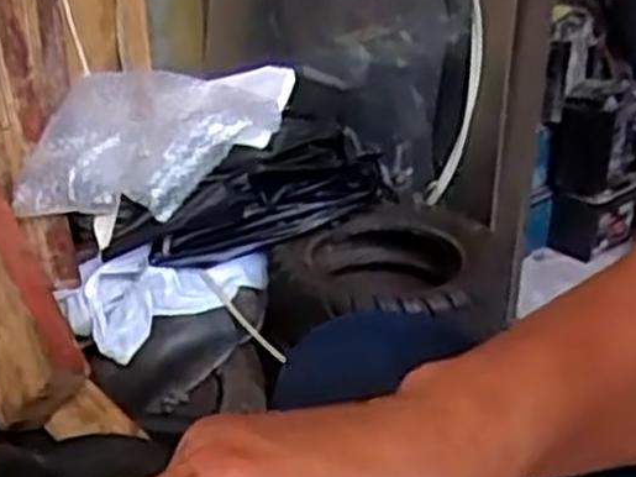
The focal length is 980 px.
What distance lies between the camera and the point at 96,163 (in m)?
1.060

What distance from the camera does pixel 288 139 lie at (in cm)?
108.4

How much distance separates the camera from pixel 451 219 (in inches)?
47.08

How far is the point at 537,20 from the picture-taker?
1154 mm

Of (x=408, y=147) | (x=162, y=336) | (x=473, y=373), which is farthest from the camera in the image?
(x=408, y=147)

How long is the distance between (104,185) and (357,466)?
2.613 feet

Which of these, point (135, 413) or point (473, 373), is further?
point (135, 413)

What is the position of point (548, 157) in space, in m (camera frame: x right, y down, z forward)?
(0.320, -0.113, 1.419)

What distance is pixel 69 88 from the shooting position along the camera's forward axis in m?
1.165

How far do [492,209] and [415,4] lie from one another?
65.7 centimetres

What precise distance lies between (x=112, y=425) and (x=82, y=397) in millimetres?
47

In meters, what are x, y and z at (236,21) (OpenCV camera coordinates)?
(-0.123, -0.322, 1.457)

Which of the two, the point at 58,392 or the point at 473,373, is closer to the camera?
the point at 473,373

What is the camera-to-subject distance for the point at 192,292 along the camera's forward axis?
3.489ft

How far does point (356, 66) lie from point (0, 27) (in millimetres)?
499

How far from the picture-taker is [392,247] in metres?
1.204

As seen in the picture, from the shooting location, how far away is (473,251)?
112.0cm

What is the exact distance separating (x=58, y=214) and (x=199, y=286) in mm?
176

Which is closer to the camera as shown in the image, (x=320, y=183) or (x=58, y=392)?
(x=58, y=392)

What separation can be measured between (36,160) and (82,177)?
6.6cm

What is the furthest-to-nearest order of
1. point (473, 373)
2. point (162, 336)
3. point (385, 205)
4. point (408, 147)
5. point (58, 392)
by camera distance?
point (408, 147), point (385, 205), point (162, 336), point (58, 392), point (473, 373)

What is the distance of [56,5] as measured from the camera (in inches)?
46.86

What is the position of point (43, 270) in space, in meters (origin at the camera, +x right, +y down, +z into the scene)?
(-0.304, 0.035, 1.064)
